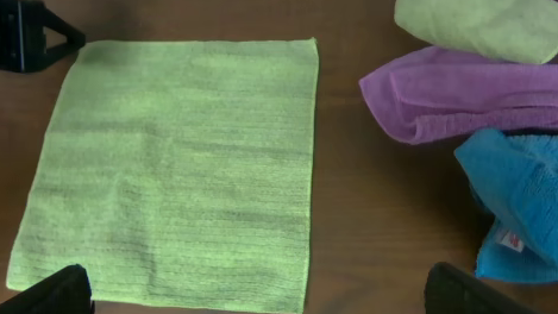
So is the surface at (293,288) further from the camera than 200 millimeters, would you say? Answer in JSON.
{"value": true}

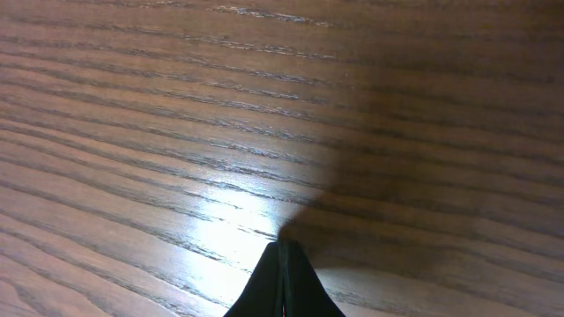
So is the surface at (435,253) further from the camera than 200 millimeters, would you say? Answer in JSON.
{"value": false}

